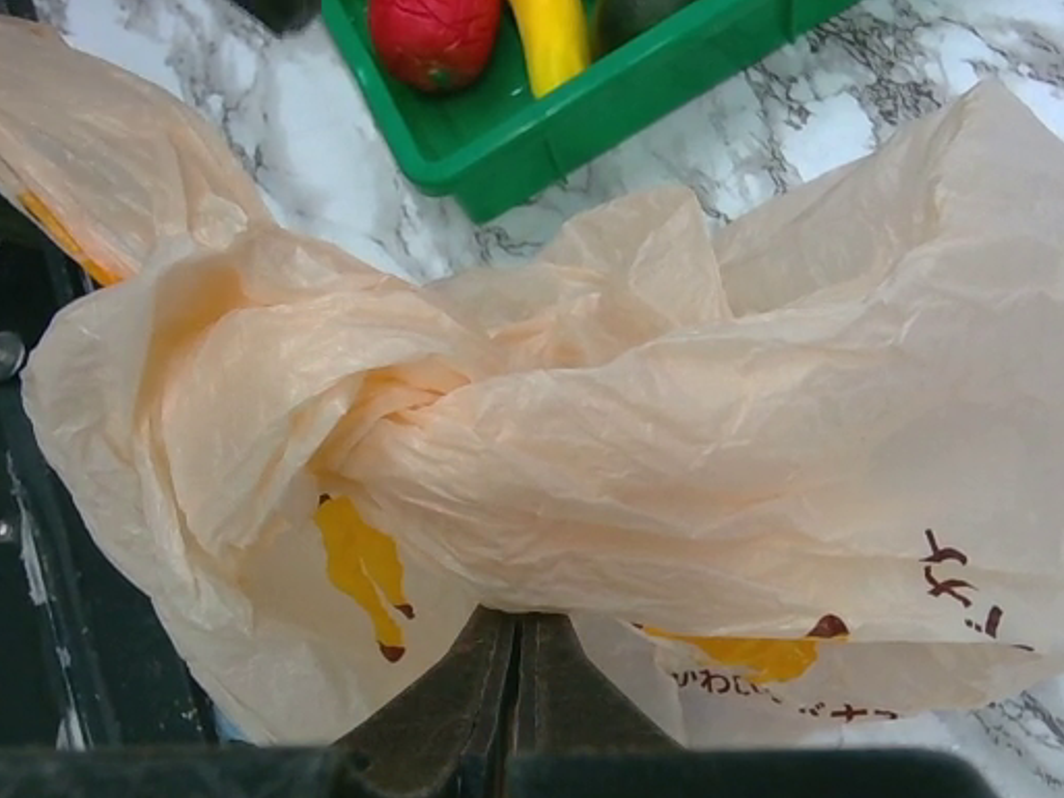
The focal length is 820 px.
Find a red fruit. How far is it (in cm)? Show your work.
Pixel: (432, 40)
Endpoints: (374, 44), (492, 44)
Size in pixels = 492 - 374 = 118 px
True size ~ 5.7 cm
Distance = focal length * true size / size in pixels = 820 * 5.7 / 118 = 39.6 cm
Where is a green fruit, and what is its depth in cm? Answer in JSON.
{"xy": [610, 27], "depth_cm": 36.2}
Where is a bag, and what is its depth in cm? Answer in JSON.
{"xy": [836, 454], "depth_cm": 12.1}
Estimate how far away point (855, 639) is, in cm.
12.8
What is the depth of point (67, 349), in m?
0.12
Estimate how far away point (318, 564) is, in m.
0.14
